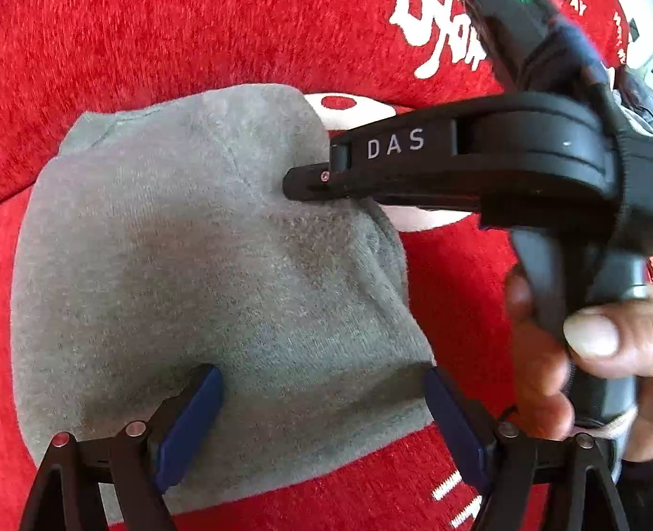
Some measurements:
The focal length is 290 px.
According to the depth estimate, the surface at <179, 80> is 18.8 cm from the camera.
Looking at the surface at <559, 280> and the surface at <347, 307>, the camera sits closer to the surface at <559, 280>.
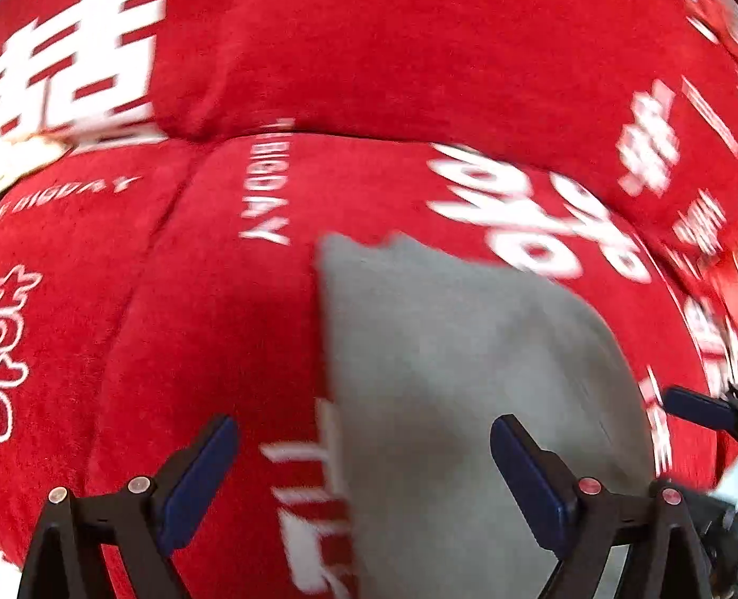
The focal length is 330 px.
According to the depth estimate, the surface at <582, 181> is 41.1 cm from the camera.
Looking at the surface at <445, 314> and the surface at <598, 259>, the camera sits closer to the surface at <445, 314>.
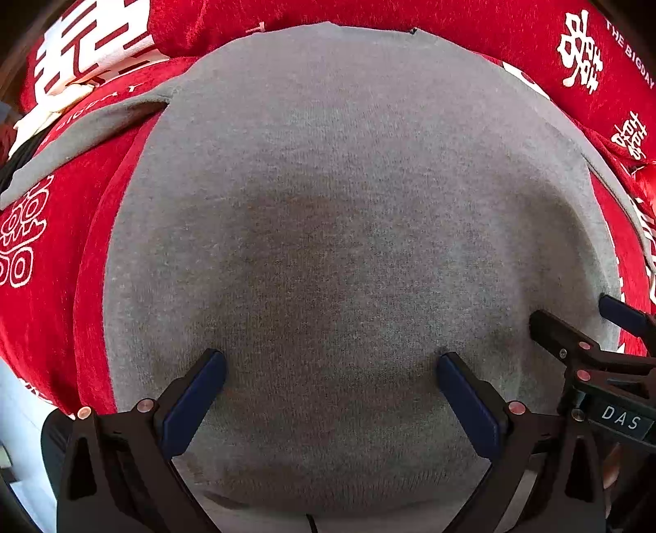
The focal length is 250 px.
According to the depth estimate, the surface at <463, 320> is 10.9 cm from the camera.
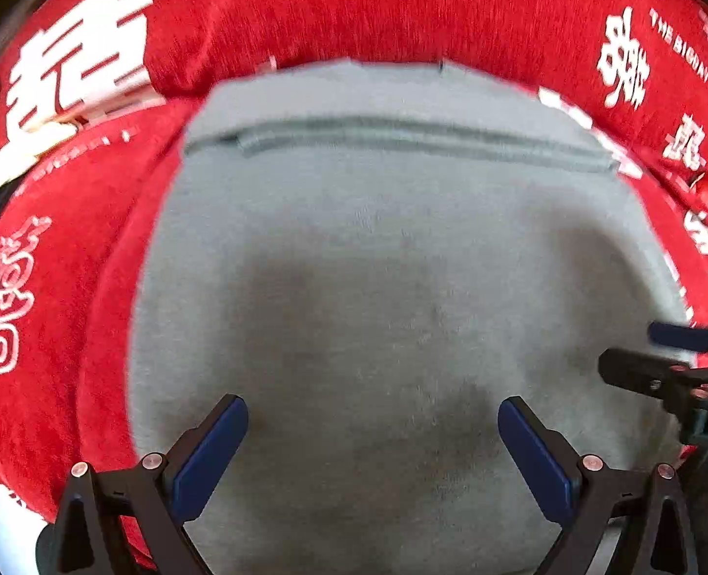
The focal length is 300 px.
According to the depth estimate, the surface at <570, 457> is 5.8 cm from the camera.
